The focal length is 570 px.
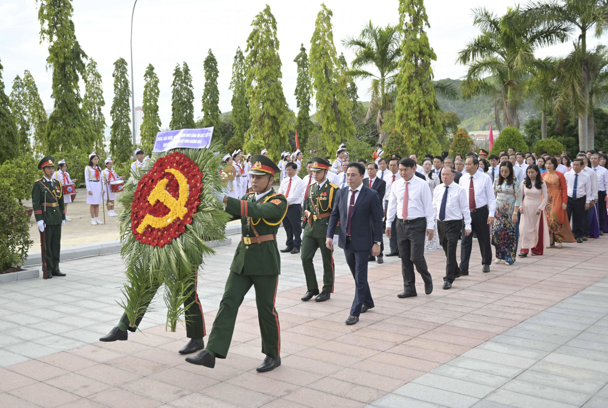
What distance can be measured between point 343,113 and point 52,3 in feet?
56.0

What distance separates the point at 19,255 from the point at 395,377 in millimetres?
7045

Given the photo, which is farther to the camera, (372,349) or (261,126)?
(261,126)

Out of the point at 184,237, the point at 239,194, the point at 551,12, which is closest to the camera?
the point at 184,237

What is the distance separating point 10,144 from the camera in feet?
76.5

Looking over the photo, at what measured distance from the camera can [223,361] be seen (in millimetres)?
5305

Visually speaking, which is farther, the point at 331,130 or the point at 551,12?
the point at 331,130

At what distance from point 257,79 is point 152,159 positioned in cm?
3333

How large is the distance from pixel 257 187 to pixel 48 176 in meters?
6.03

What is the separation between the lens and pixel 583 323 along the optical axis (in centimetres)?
645

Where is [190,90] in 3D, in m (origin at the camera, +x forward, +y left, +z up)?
(55.50, 11.07, 11.09)

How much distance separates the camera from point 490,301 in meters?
7.51

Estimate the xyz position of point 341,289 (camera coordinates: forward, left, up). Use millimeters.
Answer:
(8406, -554, -1267)

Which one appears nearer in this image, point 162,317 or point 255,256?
point 255,256

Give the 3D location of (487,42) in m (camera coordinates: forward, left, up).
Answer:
(30.17, -9.74, 8.59)

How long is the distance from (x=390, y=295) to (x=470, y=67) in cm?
2569

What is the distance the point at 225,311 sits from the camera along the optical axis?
4836 mm

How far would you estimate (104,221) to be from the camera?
16000 millimetres

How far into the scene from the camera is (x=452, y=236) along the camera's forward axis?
27.4 ft

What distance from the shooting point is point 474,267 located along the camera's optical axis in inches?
391

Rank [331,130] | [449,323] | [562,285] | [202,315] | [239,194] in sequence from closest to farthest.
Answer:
[202,315], [449,323], [562,285], [239,194], [331,130]

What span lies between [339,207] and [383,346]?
1997 millimetres

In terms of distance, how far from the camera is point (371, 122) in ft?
151
